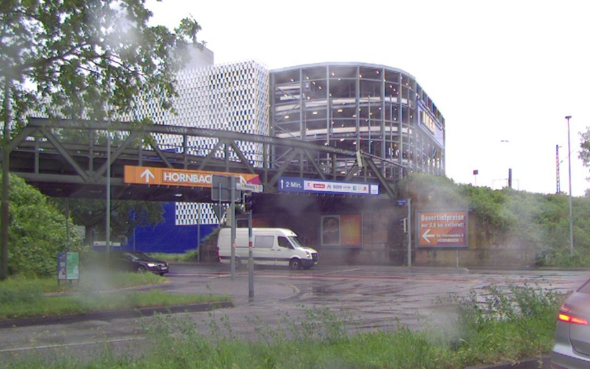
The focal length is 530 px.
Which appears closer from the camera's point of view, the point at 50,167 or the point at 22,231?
the point at 22,231

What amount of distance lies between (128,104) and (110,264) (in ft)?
41.6

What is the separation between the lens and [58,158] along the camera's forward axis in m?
31.6

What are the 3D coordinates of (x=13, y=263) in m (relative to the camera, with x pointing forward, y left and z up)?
(21.10, 11.31, -3.07)

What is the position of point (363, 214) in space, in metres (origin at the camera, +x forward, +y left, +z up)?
(43.35, -5.61, -2.40)

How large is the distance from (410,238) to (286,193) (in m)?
10.3

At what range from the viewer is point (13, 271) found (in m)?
20.5

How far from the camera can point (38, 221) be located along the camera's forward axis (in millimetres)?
24505

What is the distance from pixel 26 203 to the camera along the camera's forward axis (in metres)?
24.4

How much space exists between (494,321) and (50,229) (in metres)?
21.8

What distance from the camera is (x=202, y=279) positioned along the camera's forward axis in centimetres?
1982

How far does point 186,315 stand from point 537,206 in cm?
3986

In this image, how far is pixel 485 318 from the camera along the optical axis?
7.29 m

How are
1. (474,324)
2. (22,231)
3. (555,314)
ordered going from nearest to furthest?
(555,314) → (474,324) → (22,231)

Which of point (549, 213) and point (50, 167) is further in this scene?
point (549, 213)

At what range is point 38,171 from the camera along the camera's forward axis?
30104 mm

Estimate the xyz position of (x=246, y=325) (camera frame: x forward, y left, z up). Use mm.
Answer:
(16397, 1522, -4258)

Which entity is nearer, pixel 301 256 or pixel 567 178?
pixel 301 256

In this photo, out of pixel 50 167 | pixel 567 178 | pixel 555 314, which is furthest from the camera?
pixel 567 178

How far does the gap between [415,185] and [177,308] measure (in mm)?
31645

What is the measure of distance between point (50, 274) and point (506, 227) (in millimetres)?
30962

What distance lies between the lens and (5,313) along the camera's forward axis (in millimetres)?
10362

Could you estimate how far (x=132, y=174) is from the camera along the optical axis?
106ft
